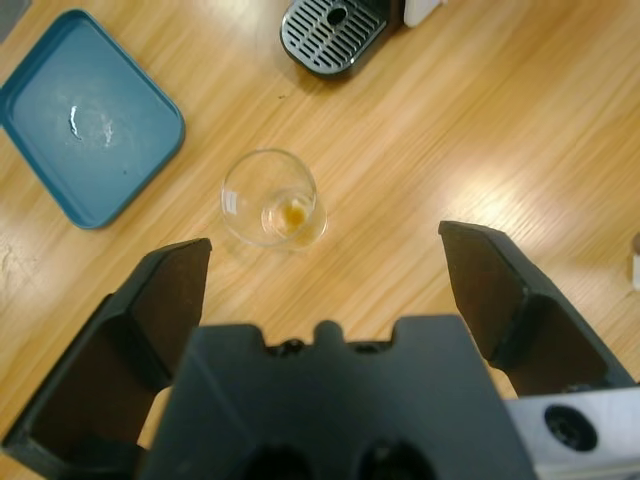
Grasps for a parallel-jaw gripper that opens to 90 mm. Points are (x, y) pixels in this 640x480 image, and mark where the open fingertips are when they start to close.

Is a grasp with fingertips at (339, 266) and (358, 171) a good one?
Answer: No

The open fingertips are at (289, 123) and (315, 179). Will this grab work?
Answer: No

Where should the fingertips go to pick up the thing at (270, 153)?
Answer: [[264, 250], [288, 143]]

